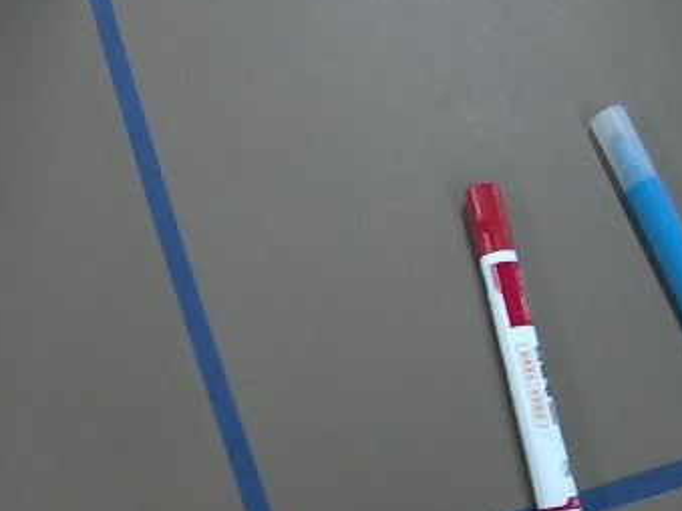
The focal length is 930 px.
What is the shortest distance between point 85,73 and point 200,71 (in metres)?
0.056

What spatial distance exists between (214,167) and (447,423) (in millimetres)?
153

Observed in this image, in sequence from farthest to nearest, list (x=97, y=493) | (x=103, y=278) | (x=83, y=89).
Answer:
(x=83, y=89)
(x=103, y=278)
(x=97, y=493)

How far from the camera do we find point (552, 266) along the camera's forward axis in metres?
0.404

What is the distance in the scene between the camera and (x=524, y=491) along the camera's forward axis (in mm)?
379

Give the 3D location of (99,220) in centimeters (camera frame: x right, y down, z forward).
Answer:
(-11.0, -1.6, 41.8)

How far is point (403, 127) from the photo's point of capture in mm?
424

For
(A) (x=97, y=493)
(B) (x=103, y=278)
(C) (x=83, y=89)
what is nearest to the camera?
(A) (x=97, y=493)

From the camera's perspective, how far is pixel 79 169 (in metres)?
0.425

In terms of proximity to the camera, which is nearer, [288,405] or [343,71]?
[288,405]

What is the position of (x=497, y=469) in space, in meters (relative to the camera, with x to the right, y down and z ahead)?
(0.063, 0.086, 0.381)

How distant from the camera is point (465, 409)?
15.29 inches

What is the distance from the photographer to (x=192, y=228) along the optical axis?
0.415m

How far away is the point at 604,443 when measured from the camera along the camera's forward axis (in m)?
0.383

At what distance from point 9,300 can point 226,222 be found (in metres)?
0.104

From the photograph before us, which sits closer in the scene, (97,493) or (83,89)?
(97,493)

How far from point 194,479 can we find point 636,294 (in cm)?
20.0

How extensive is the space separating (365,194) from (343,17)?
0.291 feet

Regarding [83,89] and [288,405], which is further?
[83,89]

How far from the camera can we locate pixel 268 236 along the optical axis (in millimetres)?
412

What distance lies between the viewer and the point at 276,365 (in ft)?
1.299

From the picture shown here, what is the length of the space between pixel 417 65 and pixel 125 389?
0.196 m

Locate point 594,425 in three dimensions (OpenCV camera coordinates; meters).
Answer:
(0.102, 0.069, 0.385)
